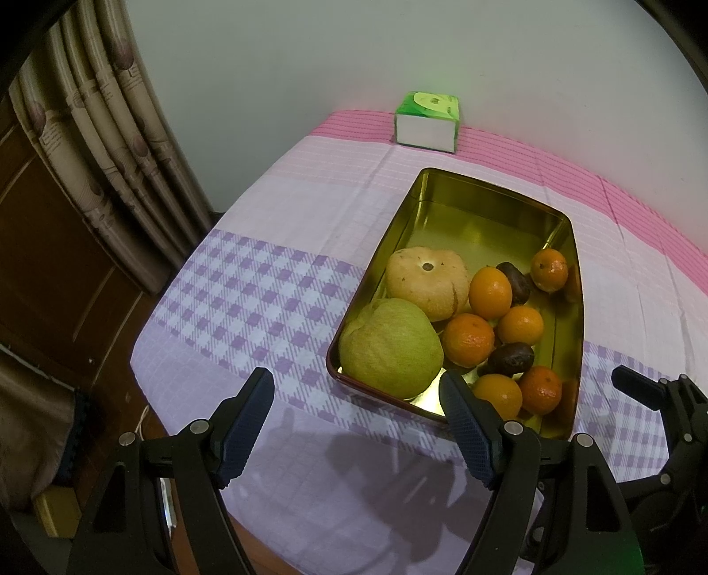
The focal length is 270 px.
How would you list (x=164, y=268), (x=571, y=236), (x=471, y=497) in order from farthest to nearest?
(x=164, y=268)
(x=571, y=236)
(x=471, y=497)

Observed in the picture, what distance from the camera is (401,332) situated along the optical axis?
0.488 feet

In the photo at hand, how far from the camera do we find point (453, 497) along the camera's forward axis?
148 mm

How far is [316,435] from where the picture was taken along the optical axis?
0.595 feet

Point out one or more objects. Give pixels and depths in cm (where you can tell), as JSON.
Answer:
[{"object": "pale yellow ribbed fruit", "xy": [427, 283], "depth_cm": 18.3}, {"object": "gold tin tray", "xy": [487, 195], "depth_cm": 25.3}, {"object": "wooden panel", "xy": [53, 283]}, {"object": "big green fruit", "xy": [390, 347], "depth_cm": 14.6}]

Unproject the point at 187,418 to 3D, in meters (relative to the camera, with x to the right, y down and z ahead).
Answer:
(-0.146, 0.104, 0.188)

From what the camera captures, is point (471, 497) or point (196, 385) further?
point (196, 385)

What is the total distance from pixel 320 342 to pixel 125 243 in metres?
0.91

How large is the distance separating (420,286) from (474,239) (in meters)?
0.13

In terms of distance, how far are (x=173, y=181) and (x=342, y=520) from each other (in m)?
1.09

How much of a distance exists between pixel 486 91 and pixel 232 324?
529 millimetres

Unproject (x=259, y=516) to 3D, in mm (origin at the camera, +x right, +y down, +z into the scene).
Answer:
(-72, 166, 148)

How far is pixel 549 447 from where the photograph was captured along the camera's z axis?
2.45 inches

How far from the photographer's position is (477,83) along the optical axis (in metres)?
0.33

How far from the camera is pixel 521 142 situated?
379 millimetres

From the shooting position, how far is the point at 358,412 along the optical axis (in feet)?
0.62

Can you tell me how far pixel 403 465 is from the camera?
165mm

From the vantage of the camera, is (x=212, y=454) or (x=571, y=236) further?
(x=571, y=236)
